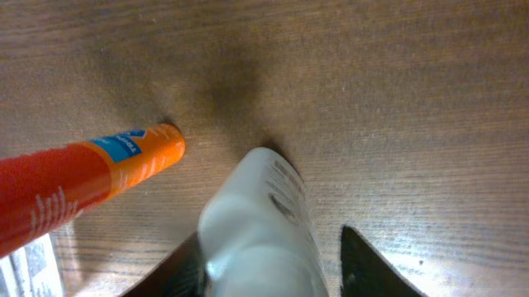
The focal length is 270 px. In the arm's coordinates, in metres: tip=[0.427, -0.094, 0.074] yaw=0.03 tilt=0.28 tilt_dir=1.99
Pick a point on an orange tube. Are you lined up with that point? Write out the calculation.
Orange tube: pixel (58, 181)
Where the gripper would land: (276, 180)
Error right in the picture: about -0.065 m
Error up in the picture: about 0.025 m
Picture right, in the arm's axes = (cos(yaw), sin(yaw)) = (cos(0.03), sin(0.03)) = (1.000, 0.030)
Picture up, in the arm's axes = (-sin(yaw), cos(yaw)) = (-0.030, 1.000)
Move = error right * picture right + error up * picture up = -0.065 * (1.000, 0.030) + 0.025 * (-0.030, 1.000) = (-0.066, 0.023) m
Target = tip + move = (0.427, -0.094) + (-0.066, 0.023) = (0.361, -0.071) m
Distance to move = sqrt((-0.066)^2 + 0.023^2) = 0.070 m
Lined up (within 0.02 m)? 0.070 >= 0.02, so no
